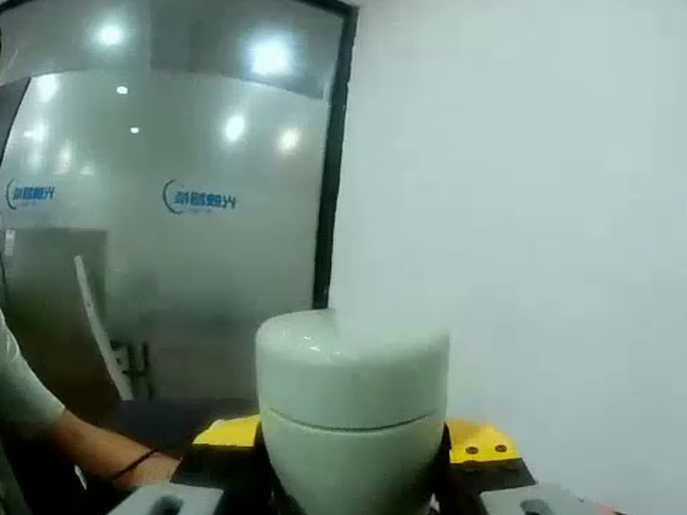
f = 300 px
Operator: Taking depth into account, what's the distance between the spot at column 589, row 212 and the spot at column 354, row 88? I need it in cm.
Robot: 90.1 centimetres
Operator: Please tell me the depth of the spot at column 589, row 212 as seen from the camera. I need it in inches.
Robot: 12.9 inches
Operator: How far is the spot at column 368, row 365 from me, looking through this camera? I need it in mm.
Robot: 63 millimetres
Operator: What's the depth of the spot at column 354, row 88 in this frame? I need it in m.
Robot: 0.964 metres
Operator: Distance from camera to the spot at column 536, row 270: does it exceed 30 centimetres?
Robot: Yes
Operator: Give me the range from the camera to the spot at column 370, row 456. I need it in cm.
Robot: 6.2 centimetres
